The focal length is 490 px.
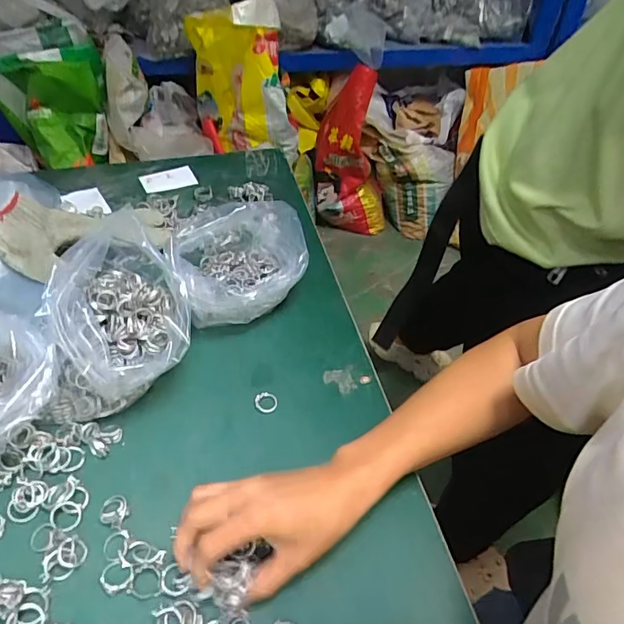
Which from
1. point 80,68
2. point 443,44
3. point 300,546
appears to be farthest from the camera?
point 443,44

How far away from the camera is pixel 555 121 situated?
48.1cm

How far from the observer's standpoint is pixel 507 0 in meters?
1.794

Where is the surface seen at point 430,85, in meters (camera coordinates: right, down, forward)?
(0.498, -0.952, 2.051)

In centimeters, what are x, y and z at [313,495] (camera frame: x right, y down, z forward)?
(0.1, 12.6, 33.5)

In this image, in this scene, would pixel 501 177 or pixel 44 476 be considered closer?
pixel 44 476

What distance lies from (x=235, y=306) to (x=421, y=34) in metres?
1.740

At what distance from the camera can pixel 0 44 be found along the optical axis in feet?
4.401

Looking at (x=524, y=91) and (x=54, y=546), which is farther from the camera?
(x=524, y=91)

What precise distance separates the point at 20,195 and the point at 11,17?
1280 mm

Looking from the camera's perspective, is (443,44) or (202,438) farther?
(443,44)

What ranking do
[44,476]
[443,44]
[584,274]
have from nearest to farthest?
[44,476]
[584,274]
[443,44]

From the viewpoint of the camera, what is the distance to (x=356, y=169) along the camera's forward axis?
5.667 feet

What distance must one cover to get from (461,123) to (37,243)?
5.670ft

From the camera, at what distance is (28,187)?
0.599m

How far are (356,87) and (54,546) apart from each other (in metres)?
1.479

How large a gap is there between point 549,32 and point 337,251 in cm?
114.5

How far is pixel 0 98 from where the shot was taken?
1.372m

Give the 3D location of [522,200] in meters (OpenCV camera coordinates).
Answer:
(0.215, -0.113, 0.499)

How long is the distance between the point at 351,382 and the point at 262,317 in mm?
123

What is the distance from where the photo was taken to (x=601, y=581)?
0.733 ft

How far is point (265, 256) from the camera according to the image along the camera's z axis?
570 mm

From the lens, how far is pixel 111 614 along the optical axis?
0.335 m
